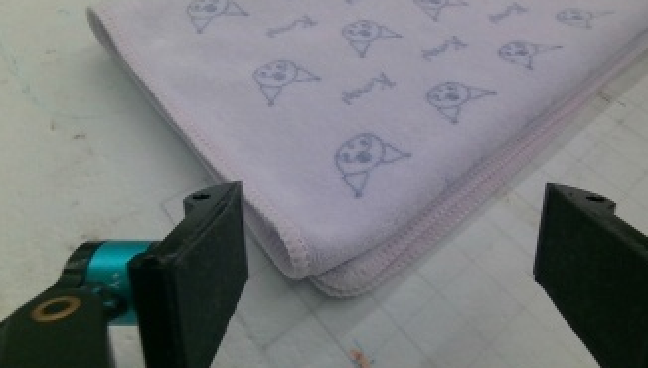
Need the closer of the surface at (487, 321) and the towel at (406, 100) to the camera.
The surface at (487, 321)
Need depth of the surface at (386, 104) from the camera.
18.9 cm
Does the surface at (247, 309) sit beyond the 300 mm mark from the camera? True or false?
False
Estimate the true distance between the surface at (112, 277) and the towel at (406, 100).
14.5 cm
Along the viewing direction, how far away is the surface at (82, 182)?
17.8 cm
